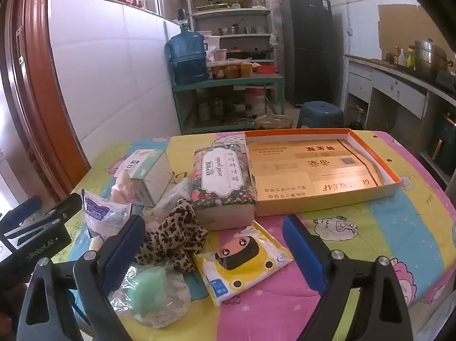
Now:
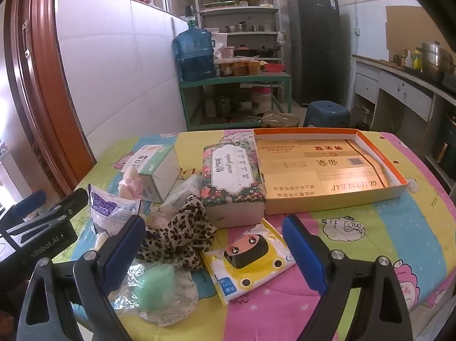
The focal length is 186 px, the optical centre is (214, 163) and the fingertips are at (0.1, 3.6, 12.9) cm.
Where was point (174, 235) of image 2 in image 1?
[165, 238]
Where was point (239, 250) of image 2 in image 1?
[229, 252]
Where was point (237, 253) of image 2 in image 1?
[227, 254]
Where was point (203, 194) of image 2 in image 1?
[193, 197]
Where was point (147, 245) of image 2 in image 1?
[140, 248]
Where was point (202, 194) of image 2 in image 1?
[192, 198]
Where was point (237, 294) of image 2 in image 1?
[228, 295]
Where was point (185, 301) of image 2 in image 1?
[178, 303]
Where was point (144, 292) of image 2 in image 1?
[137, 294]
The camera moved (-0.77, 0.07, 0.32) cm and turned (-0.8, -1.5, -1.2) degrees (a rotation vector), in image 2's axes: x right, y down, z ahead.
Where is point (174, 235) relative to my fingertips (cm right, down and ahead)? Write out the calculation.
Match in image 1: (165, 238)
Lens distortion: small
Without the rotation = (165, 238) rotated by (0.8, 1.5, 1.2) degrees = (169, 234)
Disparity in x = 169 − 174 = -5 px, too small to triangulate
Estimated depth ≈ 18.1 cm
Right of the camera ≈ -4.1 cm
Down from the camera ≈ 7.6 cm
Offset = (right, down, depth) − fingertips = (-4.1, 7.6, 18.1) − (0.1, 3.6, 12.9) = (-4.2, 4.0, 5.2) cm
Would the fingertips close on that exact spot? no
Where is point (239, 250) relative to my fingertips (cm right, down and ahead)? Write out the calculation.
Match in image 1: (229, 252)
Lens distortion: small
Without the rotation = (229, 252) rotated by (0.8, 1.5, 1.2) degrees = (232, 249)
Disparity in x = 232 − 239 = -7 px, too small to triangulate
Estimated depth ≈ 19.9 cm
Right of the camera ≈ 2.9 cm
Down from the camera ≈ 10.2 cm
Offset = (right, down, depth) − fingertips = (2.9, 10.2, 19.9) − (0.1, 3.6, 12.9) = (2.8, 6.6, 7.0) cm
Would the fingertips close on that exact spot? no
